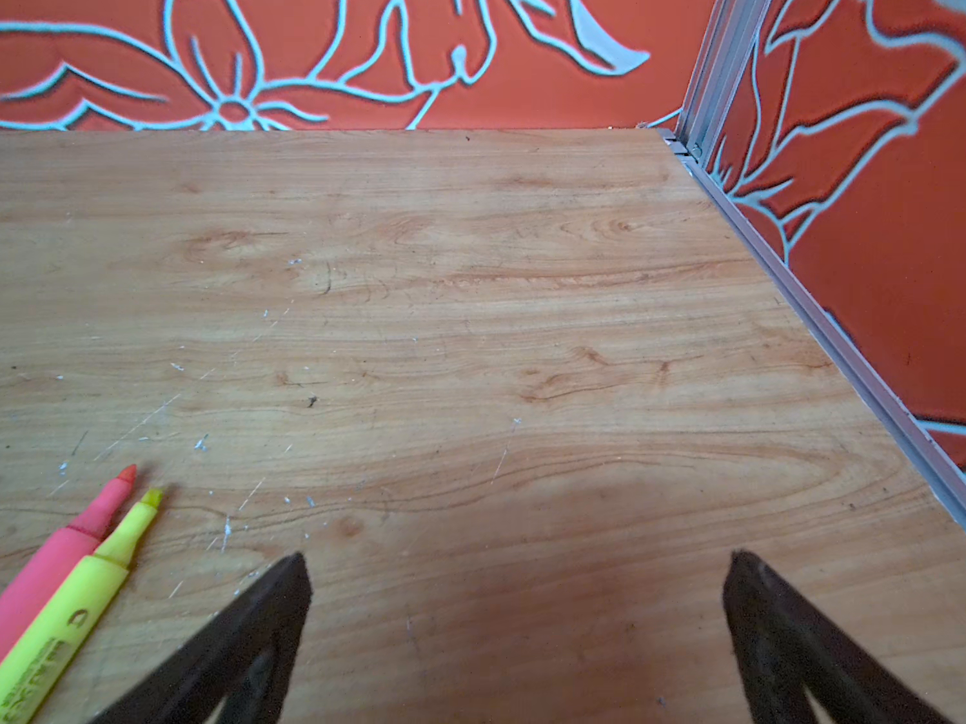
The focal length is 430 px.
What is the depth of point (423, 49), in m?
0.394
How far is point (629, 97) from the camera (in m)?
0.452
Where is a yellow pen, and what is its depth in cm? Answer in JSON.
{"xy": [22, 681], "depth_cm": 12.9}
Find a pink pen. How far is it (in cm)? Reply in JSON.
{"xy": [39, 576], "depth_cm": 14.5}
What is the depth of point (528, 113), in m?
0.445
